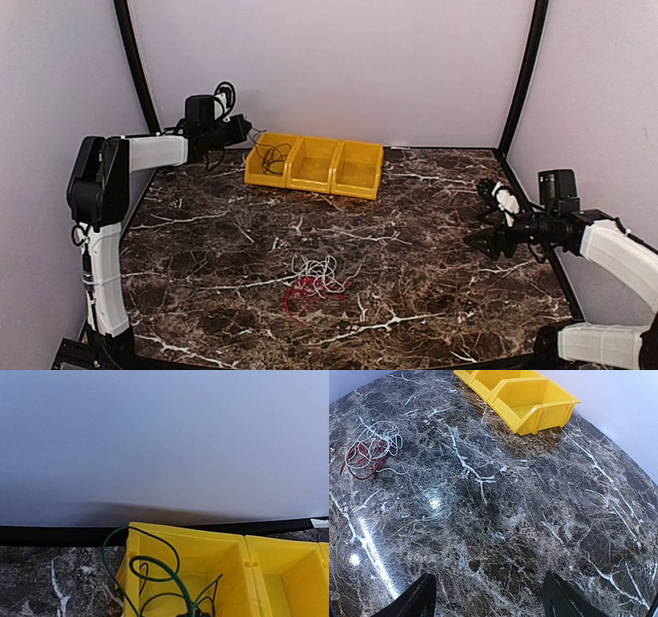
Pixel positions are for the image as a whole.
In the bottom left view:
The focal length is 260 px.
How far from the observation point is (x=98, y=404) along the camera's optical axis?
0.636ft

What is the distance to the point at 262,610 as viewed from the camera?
0.204 meters

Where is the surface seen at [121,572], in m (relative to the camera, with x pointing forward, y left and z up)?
(0.249, 0.044, -0.079)

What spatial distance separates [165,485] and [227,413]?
10.7cm

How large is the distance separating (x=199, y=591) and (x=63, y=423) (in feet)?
0.736

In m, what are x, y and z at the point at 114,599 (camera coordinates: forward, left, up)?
(0.253, 0.054, -0.112)

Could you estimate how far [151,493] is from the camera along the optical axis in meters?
0.297

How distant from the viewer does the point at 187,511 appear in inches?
13.50

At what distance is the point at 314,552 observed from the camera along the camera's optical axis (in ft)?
0.915

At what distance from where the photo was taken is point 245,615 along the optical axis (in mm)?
208

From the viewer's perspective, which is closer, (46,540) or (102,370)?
(102,370)

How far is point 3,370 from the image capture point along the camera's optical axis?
0.149m

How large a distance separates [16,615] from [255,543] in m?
0.257

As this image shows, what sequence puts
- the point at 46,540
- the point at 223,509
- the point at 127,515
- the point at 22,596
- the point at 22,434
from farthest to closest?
the point at 223,509 > the point at 127,515 > the point at 46,540 > the point at 22,596 > the point at 22,434

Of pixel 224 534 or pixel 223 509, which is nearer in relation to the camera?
pixel 224 534

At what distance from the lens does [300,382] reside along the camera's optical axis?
0.213 metres

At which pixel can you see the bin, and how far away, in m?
(187,531), 0.240 m

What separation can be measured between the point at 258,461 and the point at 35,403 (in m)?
0.249
